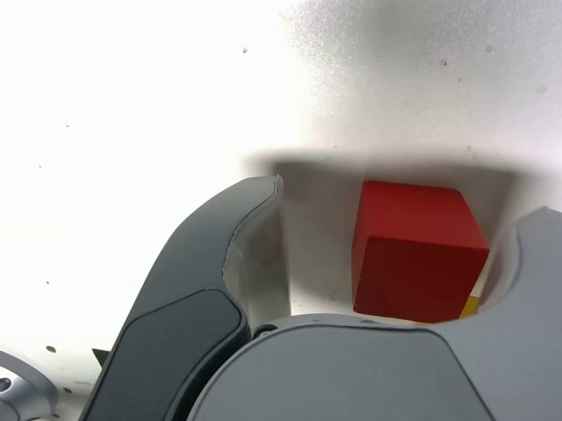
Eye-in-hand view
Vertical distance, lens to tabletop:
135 millimeters.
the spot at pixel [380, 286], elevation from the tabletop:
42 millimeters.
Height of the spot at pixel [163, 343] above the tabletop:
99 millimeters.
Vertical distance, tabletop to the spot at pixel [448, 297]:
42 millimeters.
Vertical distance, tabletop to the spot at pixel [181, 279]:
83 millimeters.
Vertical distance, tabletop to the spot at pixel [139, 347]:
100 millimeters.
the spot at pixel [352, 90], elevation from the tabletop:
0 millimeters.
